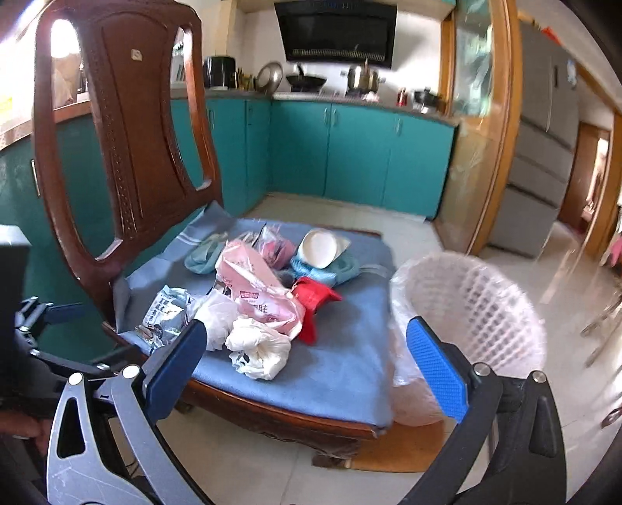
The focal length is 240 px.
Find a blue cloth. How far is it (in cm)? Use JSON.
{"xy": [344, 269], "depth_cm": 36.3}
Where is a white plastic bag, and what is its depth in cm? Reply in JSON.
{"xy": [260, 355], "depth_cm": 23.3}
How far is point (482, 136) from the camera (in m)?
0.881
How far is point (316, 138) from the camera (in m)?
1.488
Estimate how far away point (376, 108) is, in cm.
128.3
